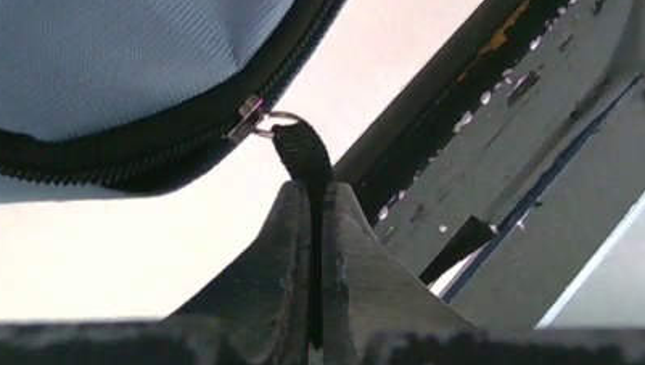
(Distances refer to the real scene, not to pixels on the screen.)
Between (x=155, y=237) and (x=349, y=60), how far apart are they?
9.9 centimetres

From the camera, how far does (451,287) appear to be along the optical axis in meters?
0.32

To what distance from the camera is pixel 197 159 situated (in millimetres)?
156

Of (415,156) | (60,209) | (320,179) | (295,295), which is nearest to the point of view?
(295,295)

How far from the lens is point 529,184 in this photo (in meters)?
0.33

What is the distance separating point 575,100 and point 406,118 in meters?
0.09

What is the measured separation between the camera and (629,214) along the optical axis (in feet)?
1.19

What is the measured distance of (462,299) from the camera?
0.33 metres

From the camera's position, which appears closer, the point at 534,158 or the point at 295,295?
the point at 295,295

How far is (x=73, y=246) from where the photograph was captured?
24.3cm

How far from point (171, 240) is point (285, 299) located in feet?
0.59

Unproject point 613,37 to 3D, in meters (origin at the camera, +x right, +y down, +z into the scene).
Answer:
(0.137, -0.068, 0.319)

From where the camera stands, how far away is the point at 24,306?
0.24 m

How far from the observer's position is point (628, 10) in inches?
12.50

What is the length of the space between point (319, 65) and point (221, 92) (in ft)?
0.36

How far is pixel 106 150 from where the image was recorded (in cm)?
15.6

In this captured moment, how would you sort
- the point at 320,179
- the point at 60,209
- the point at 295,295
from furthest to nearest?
the point at 60,209 → the point at 320,179 → the point at 295,295

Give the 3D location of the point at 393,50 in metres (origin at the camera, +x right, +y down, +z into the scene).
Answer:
(0.028, -0.053, 0.273)

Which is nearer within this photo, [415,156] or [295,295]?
[295,295]

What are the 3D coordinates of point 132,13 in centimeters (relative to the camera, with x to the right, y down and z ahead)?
(-4.3, -3.8, 15.4)

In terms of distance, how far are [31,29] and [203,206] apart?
0.12 m

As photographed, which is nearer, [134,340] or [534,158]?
[134,340]

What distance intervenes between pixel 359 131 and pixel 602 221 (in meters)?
0.15
